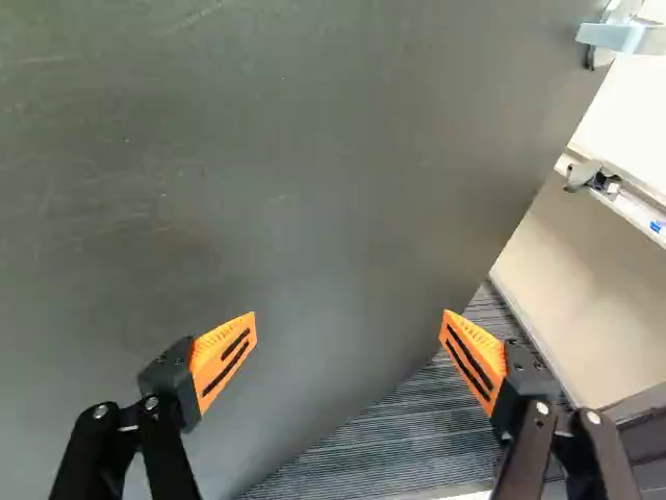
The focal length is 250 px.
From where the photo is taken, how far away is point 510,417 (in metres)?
0.108

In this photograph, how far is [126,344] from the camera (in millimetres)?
191

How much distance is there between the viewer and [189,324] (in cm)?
21.5

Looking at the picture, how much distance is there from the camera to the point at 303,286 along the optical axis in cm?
26.9

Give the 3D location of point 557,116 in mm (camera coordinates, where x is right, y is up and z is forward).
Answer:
(295, 198, 331)

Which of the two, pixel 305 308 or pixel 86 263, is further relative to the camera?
pixel 305 308

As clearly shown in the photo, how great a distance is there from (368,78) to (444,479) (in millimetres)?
1029

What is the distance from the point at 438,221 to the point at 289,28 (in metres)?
0.268

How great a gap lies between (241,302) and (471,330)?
19.3 cm

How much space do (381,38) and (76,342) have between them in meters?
0.286

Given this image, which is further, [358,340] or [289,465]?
[289,465]

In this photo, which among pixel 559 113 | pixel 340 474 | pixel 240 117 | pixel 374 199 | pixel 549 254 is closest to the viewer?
pixel 240 117

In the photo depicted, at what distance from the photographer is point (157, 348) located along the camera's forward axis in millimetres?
213

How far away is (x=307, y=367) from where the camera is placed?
1.330 ft

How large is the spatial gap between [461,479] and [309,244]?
0.947 metres

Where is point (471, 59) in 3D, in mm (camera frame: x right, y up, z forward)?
(106, 163, 198)

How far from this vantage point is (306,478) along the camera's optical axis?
746mm

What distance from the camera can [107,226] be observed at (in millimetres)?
138

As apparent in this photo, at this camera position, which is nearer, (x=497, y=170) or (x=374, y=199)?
(x=374, y=199)

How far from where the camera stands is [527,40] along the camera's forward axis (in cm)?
21.6

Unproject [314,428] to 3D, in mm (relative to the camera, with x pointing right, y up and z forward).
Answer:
(-76, -468, 687)

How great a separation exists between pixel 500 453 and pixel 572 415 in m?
0.985

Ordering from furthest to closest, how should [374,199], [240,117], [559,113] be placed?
1. [559,113]
2. [374,199]
3. [240,117]
